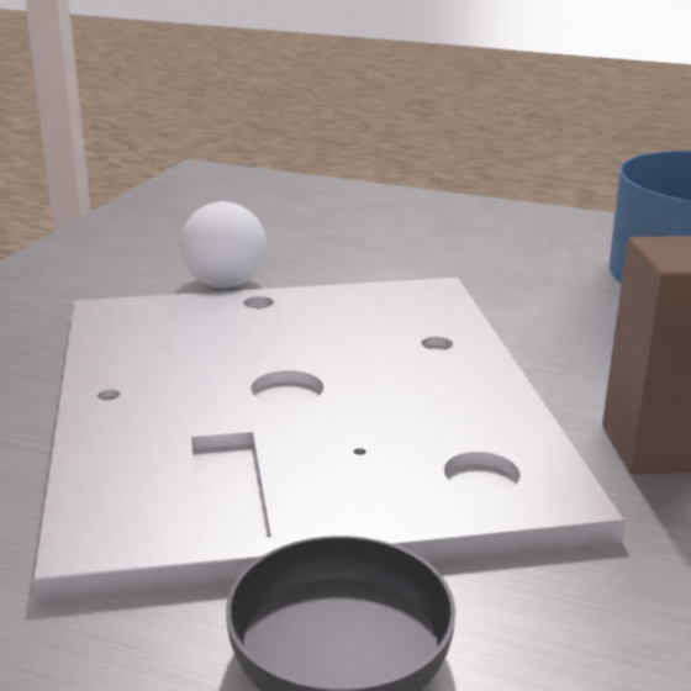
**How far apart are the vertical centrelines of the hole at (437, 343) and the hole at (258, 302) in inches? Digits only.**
4

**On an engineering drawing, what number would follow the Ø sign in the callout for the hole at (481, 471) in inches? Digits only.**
1

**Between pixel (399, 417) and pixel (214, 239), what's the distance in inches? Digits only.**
6

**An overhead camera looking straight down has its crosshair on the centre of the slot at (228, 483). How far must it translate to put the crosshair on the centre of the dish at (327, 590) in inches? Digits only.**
3

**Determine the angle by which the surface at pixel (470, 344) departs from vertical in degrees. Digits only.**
90

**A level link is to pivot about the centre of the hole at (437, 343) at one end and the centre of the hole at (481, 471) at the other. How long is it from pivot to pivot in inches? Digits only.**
4

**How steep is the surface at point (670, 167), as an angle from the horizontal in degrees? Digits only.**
89

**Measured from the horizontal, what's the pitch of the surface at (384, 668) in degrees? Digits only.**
0

